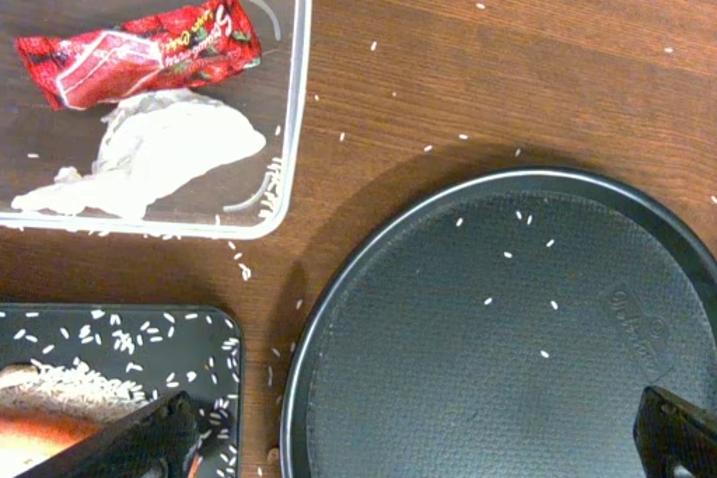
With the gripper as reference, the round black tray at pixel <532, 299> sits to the right.
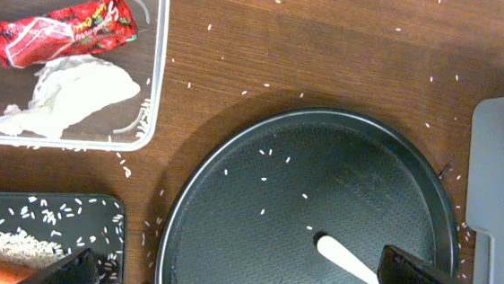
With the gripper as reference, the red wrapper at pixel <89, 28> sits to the left.
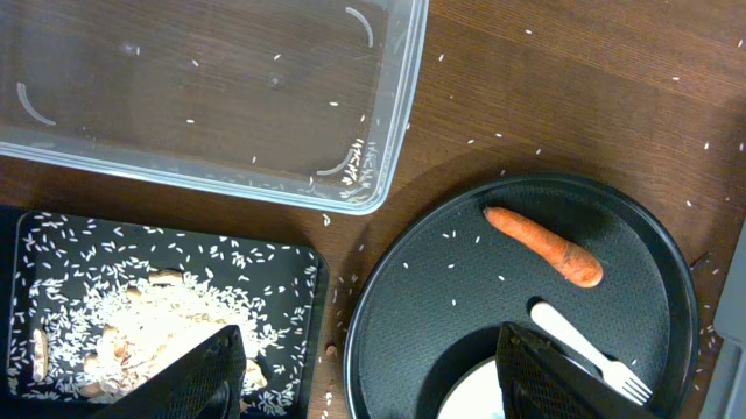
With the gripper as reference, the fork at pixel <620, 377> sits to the right.
